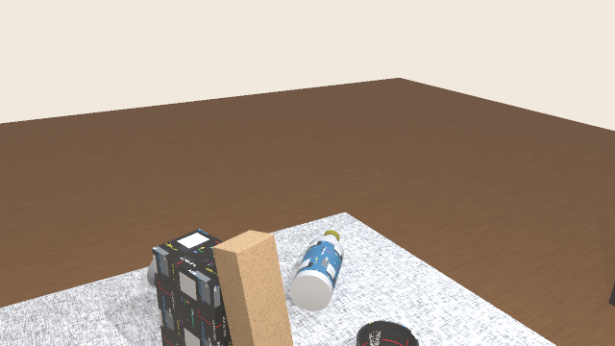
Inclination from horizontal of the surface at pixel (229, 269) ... 90 deg
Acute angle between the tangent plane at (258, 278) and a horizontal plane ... 77 deg
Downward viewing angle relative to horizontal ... 21 deg
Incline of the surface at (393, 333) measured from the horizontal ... 87 deg
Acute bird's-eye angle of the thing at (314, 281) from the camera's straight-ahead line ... 12 deg
